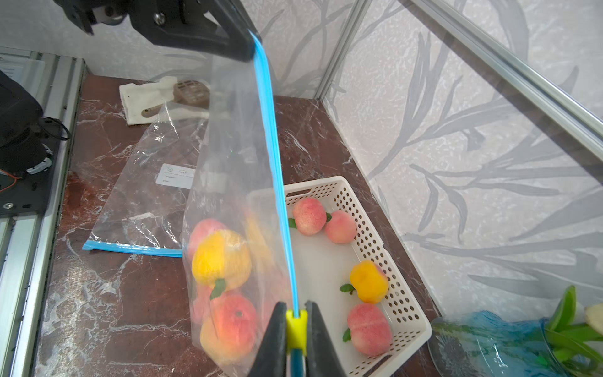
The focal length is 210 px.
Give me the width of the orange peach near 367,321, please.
7.0 centimeters.
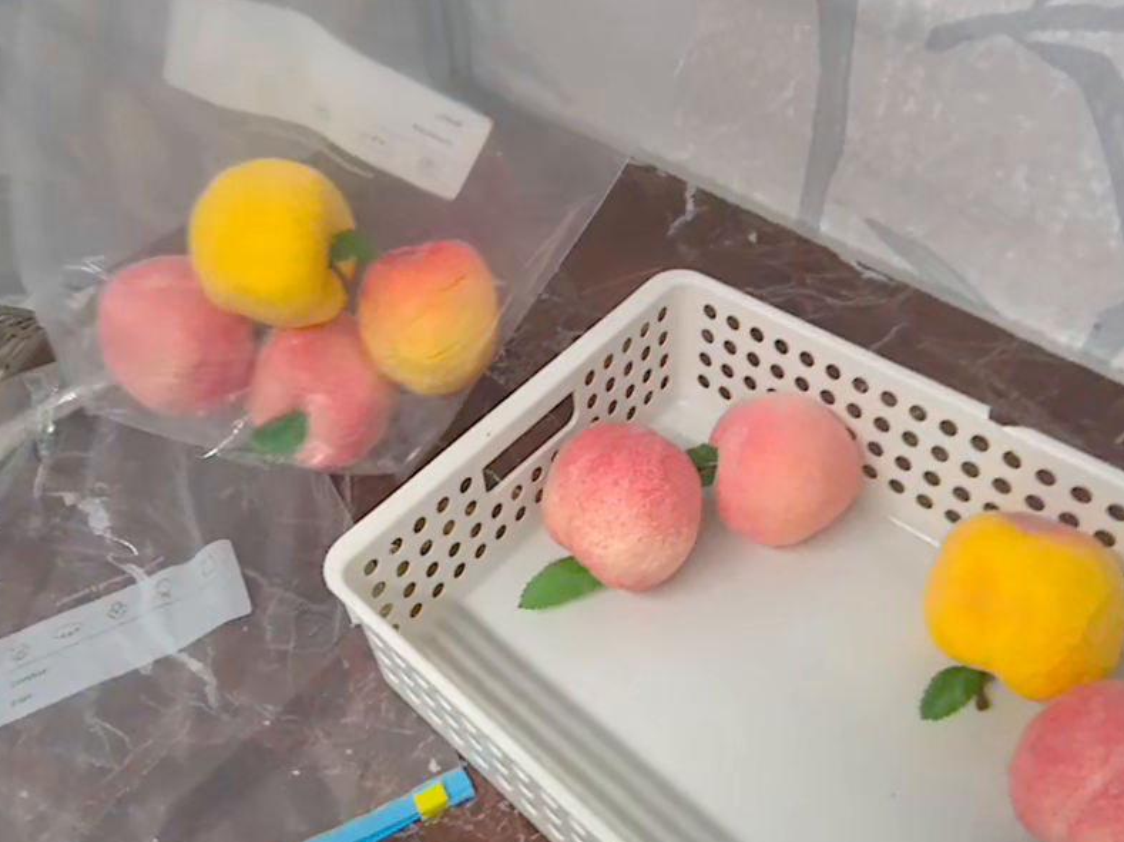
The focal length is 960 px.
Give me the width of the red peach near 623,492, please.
7.5 centimeters.
